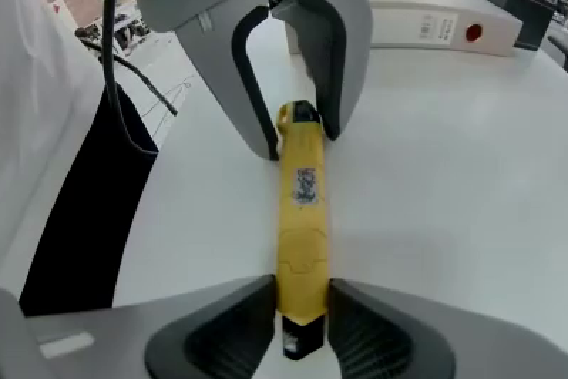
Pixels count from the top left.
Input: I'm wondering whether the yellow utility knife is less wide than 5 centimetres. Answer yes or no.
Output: Yes
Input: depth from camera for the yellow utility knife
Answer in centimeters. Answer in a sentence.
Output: I'd estimate 9.5 centimetres.
